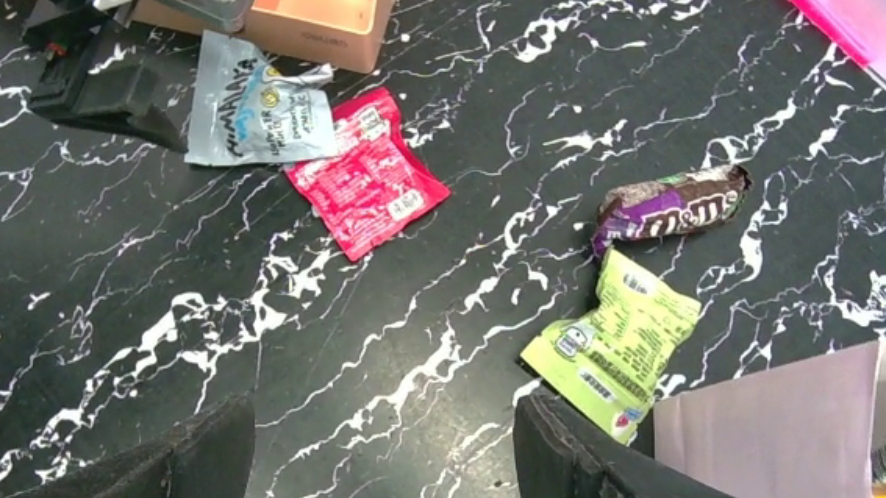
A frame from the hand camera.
[INFO] the green packet at 602,358 left/right of gripper: Right
[INFO] the pink snack packet at 366,191 L-R distance from jaws: Left 22 mm
[INFO] L/R offset to the purple packet at 689,202: Right 183 mm
[INFO] fingertips to the green packet at 602,358 along approach axis: 150 mm
